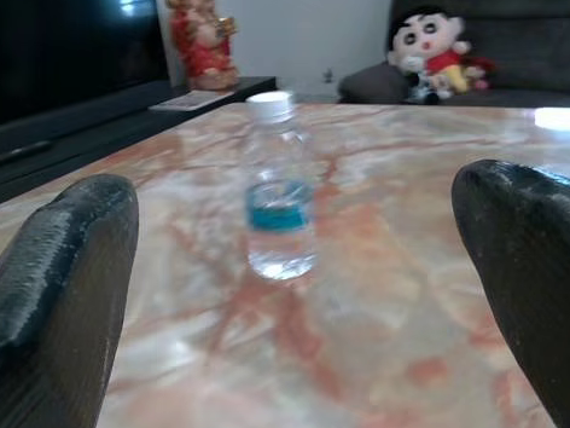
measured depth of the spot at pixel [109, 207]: 7.8 centimetres
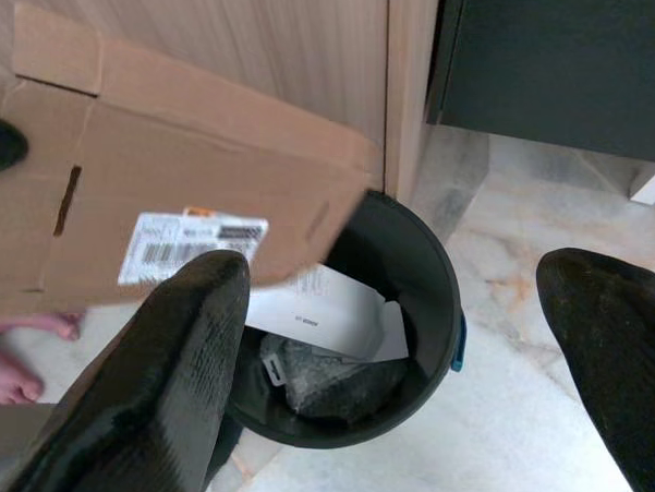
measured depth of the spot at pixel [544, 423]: 66.6 centimetres
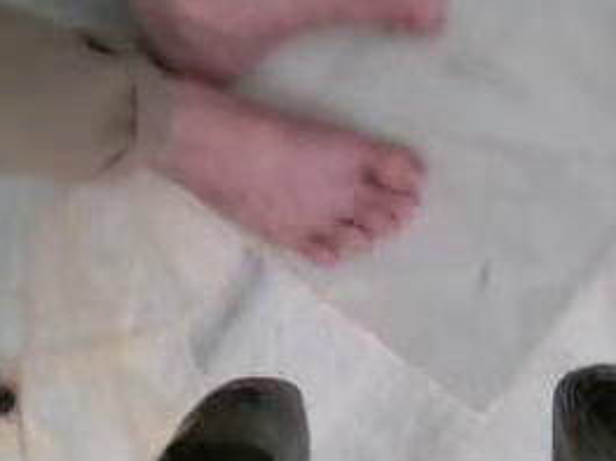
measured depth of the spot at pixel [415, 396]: 65.8 centimetres
